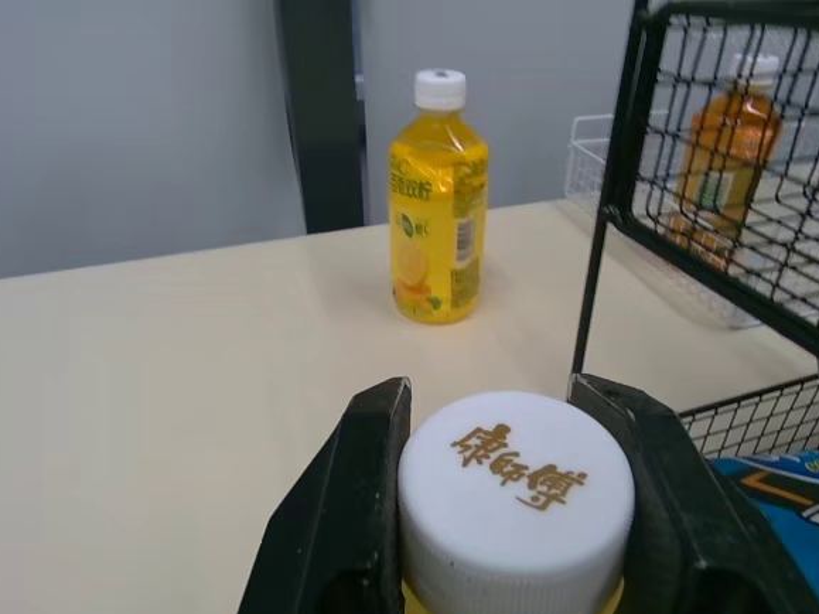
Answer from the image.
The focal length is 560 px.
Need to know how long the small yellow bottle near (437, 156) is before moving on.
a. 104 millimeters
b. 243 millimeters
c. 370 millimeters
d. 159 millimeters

d

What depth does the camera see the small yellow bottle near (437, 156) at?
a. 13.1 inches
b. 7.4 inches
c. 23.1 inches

a

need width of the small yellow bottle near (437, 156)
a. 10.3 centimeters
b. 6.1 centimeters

b

